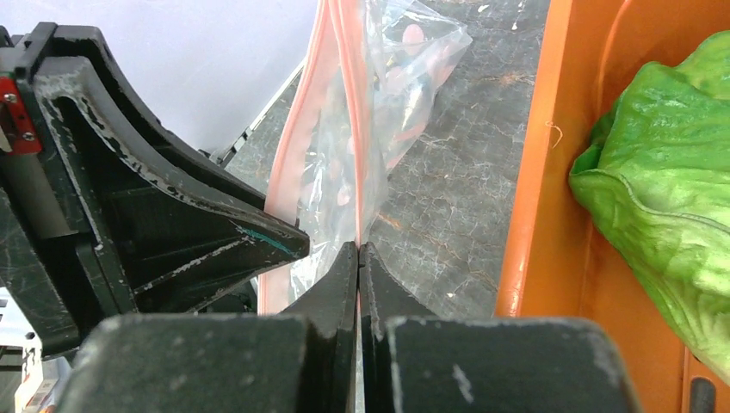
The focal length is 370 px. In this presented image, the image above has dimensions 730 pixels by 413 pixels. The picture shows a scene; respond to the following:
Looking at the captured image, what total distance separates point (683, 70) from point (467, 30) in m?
0.256

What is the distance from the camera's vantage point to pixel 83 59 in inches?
4.08

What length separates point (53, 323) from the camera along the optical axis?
11.7cm

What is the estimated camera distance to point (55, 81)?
9.3cm

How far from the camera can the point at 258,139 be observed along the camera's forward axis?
0.523m

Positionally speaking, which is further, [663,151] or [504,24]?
[504,24]

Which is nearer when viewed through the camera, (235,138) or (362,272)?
(362,272)

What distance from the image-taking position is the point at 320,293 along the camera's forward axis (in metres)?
0.092

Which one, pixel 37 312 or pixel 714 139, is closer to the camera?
pixel 37 312

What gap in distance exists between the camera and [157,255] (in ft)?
0.477

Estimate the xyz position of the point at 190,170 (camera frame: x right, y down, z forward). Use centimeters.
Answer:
(-7.2, -1.5, 15.4)

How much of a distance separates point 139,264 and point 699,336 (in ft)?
0.719

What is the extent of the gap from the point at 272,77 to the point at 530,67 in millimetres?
398

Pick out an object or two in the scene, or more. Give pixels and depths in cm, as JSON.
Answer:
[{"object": "basket wall", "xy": [551, 129], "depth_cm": 13.3}, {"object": "cabbage", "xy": [663, 198], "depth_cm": 13.4}]

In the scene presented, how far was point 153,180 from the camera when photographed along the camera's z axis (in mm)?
121

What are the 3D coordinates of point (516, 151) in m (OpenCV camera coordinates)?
(0.129, -0.047, 0.310)

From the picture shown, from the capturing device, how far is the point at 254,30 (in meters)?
0.528

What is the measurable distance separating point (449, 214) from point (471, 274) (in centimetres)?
5.6
